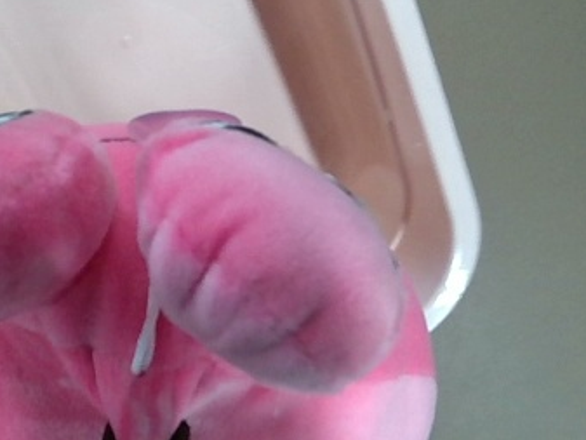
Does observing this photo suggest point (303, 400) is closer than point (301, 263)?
No

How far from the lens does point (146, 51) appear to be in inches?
14.81

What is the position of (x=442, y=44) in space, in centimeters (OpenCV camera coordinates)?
(8.7, -10.4, 41.4)

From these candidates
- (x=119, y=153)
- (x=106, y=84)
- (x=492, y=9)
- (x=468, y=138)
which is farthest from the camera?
(x=468, y=138)

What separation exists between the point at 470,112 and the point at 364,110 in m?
0.086

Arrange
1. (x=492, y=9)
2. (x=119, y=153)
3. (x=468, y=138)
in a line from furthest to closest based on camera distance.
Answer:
(x=468, y=138), (x=492, y=9), (x=119, y=153)

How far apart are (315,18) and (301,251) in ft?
0.905

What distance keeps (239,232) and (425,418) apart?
0.087m

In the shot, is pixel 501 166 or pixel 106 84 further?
pixel 501 166

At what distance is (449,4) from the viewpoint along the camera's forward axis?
0.405 m

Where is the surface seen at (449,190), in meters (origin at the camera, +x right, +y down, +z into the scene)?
(0.064, -0.012, 0.294)

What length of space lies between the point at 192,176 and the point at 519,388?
1.517 feet

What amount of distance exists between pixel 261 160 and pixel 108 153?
0.034 metres

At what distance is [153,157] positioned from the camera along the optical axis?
0.139 m

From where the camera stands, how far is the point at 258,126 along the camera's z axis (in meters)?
0.408

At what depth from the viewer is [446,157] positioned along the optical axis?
0.952 ft

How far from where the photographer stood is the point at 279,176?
5.43 inches

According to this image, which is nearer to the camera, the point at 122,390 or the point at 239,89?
the point at 122,390

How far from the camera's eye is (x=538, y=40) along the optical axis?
42.6 cm

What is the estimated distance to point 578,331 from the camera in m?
0.523

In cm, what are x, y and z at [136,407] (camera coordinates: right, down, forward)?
(-3.1, 3.8, 13.2)

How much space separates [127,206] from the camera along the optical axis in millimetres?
142

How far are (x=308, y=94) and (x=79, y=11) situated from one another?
0.458ft
